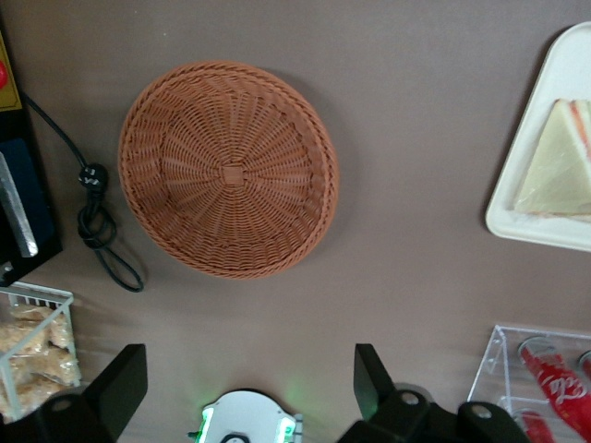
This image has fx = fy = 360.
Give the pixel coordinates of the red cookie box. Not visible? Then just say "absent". absent
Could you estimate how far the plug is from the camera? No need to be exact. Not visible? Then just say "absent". 519 mm, roughly.
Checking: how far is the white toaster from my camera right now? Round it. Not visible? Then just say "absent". absent
